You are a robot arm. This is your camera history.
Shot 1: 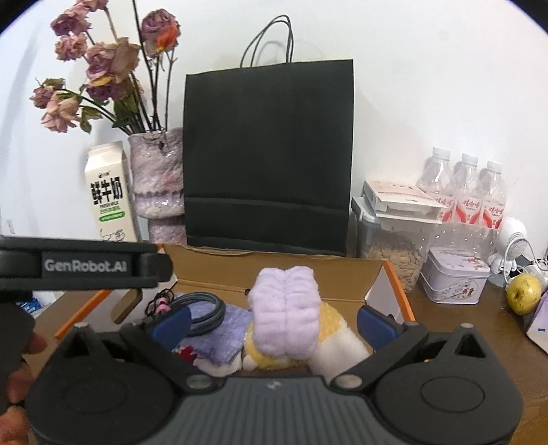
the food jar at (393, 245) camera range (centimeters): 32.8
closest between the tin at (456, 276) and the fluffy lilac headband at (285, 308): fluffy lilac headband
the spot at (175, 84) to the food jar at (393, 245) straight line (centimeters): 49.2
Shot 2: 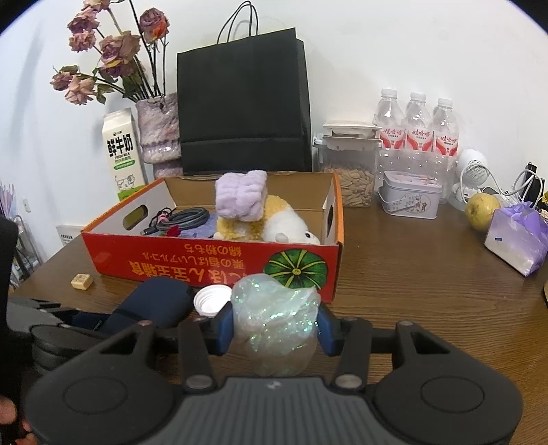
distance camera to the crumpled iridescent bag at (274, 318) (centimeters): 11.7
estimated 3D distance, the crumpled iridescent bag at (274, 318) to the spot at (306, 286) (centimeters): 12.3
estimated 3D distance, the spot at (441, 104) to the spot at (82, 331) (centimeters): 62.2
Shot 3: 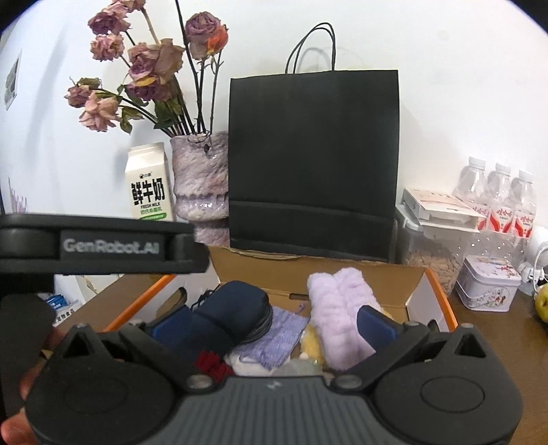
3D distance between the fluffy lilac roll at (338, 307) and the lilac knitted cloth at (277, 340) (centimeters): 9.9
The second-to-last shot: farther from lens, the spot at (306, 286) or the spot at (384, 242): spot at (384, 242)
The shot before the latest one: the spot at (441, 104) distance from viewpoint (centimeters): 37.1
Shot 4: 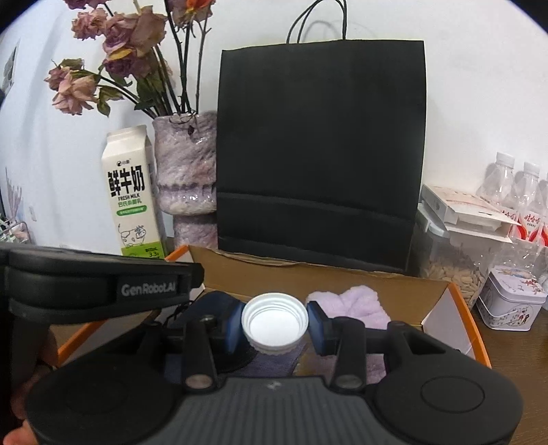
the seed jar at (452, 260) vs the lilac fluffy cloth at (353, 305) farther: seed jar
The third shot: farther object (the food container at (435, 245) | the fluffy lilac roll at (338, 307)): food container
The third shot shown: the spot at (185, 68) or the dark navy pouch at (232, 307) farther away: spot at (185, 68)
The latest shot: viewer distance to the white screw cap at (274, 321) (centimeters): 12.0
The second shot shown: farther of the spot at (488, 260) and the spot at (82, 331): spot at (488, 260)
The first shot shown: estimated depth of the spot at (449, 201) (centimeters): 34.8
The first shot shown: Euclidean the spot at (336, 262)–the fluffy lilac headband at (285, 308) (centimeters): 14.5
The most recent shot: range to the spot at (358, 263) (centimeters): 29.5
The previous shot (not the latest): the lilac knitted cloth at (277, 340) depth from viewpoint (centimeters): 27.0
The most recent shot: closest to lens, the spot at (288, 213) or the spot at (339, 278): spot at (339, 278)
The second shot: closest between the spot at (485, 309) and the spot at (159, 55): spot at (485, 309)
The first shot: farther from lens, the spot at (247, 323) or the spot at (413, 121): spot at (413, 121)
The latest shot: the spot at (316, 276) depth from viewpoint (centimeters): 27.9
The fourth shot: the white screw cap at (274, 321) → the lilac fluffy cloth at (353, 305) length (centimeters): 7.4
